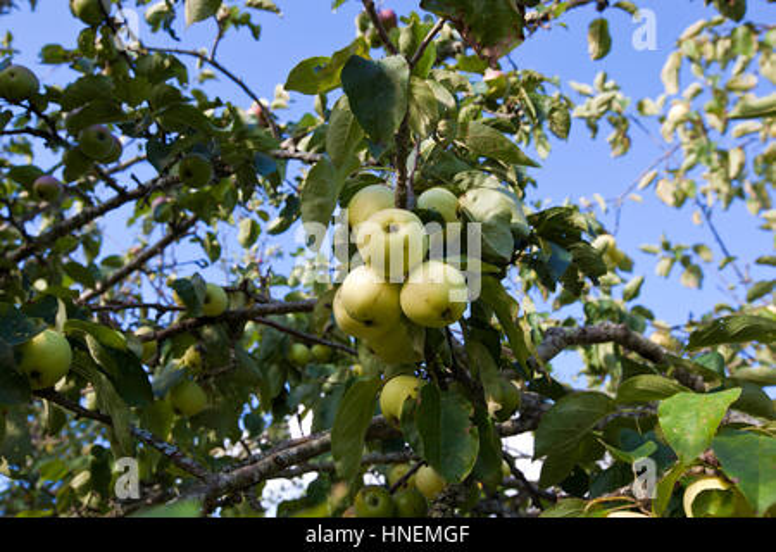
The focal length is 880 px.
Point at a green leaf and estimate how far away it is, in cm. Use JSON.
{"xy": [352, 426], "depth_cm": 78.6}
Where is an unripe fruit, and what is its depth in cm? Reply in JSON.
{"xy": [45, 359], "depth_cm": 81.5}
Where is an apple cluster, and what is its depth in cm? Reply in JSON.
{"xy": [397, 275], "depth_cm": 70.6}
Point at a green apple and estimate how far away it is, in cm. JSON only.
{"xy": [392, 242], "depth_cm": 69.1}
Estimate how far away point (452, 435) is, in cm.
73.9
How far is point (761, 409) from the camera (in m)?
0.85
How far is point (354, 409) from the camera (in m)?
0.79
